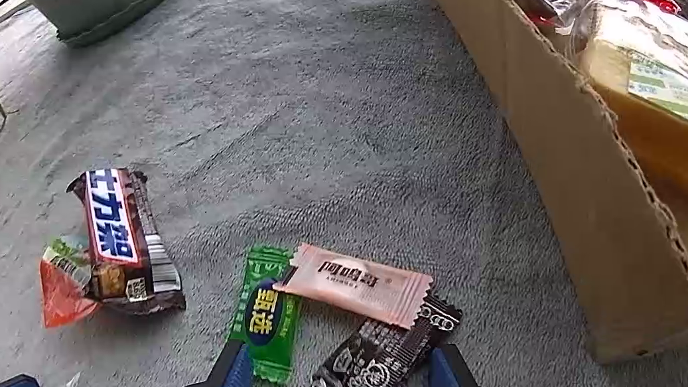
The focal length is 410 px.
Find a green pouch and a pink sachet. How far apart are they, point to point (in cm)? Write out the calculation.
Green pouch: at (267, 314), depth ≈ 13.4 cm
Pink sachet: at (377, 291), depth ≈ 12.8 cm
Gap in the image plane ≈ 3.7 cm
Depth gap = 13.4 − 12.8 = 0.6 cm
Distance = √(gap in the image plane² + depth gap²) = √(3.7² + 0.6²) = 3.7 cm
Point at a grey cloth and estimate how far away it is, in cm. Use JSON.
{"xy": [300, 95], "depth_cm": 17.7}
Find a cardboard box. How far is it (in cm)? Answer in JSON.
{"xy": [661, 273], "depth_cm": 6.5}
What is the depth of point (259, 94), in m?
0.184
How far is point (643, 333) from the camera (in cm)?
7.7
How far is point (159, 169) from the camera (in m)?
0.180
